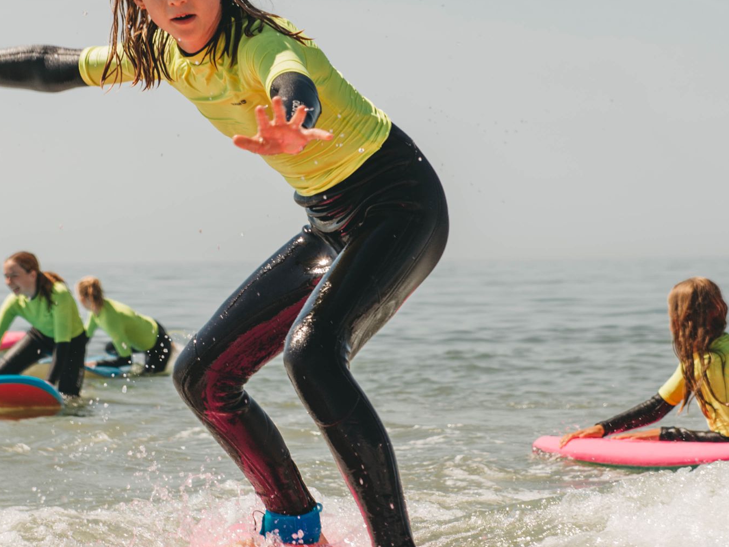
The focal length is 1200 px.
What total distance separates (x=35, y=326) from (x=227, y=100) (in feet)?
30.3

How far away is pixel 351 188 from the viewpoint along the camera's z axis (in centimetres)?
344

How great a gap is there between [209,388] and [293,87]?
3.73 ft

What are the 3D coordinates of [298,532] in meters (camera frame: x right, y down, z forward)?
(-0.22, 0.86, 3.96)

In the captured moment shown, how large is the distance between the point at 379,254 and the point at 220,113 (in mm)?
627

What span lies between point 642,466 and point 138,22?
491 cm

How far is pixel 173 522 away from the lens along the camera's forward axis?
5.26m

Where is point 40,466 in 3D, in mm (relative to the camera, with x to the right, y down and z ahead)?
(-2134, 1273, 7773)

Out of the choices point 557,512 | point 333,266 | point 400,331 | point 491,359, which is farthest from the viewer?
point 400,331

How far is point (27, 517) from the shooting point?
533 cm

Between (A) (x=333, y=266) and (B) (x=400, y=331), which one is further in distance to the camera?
(B) (x=400, y=331)

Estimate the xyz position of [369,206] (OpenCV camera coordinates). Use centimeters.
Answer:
(1, -19, 343)

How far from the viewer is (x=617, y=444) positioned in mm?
7536

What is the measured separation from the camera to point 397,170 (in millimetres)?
3453

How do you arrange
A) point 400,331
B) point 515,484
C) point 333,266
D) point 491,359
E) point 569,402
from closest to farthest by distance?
point 333,266 < point 515,484 < point 569,402 < point 491,359 < point 400,331

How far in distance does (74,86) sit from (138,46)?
35 centimetres

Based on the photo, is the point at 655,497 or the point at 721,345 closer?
the point at 655,497

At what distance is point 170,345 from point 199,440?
460cm

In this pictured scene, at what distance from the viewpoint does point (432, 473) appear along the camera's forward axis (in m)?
7.23

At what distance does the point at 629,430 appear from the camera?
7.86 meters

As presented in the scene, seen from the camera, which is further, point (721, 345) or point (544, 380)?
point (544, 380)

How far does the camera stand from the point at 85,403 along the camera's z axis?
11419 mm

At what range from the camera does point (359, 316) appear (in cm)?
331
